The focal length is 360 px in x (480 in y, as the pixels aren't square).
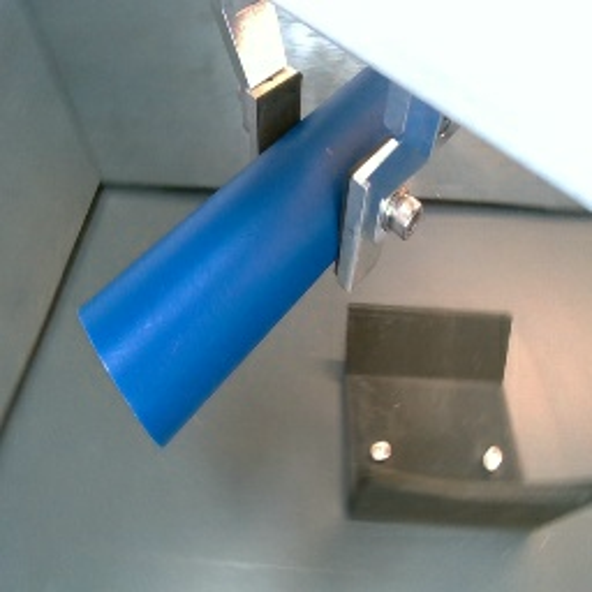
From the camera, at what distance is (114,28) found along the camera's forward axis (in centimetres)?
34.8

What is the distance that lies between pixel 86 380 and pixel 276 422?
151mm

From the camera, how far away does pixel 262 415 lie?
10.60 inches

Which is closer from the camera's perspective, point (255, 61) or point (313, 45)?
point (255, 61)

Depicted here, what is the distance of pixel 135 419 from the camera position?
0.876 ft

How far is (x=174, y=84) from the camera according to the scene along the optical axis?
353 millimetres

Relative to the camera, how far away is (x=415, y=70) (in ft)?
0.234

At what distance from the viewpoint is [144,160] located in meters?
0.367

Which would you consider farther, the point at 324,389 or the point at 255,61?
the point at 324,389

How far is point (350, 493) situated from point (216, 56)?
0.314 m

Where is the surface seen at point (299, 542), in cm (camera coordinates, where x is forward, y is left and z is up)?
(23.2, -0.7, -11.8)

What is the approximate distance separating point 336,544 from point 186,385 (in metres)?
0.169

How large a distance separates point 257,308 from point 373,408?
0.560 feet

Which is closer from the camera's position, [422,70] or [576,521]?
[422,70]

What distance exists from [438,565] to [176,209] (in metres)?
0.315

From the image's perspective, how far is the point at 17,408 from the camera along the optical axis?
271 mm

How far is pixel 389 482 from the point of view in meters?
0.185

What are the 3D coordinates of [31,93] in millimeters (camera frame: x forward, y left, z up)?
(334, 240, 143)

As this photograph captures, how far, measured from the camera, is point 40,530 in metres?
0.234

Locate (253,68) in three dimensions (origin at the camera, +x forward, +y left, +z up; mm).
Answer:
(137, 14, 66)

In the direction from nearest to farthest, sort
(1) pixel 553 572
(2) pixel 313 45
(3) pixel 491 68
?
(3) pixel 491 68 < (1) pixel 553 572 < (2) pixel 313 45

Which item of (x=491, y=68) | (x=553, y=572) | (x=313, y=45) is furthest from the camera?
(x=313, y=45)

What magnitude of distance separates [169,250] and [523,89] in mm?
96
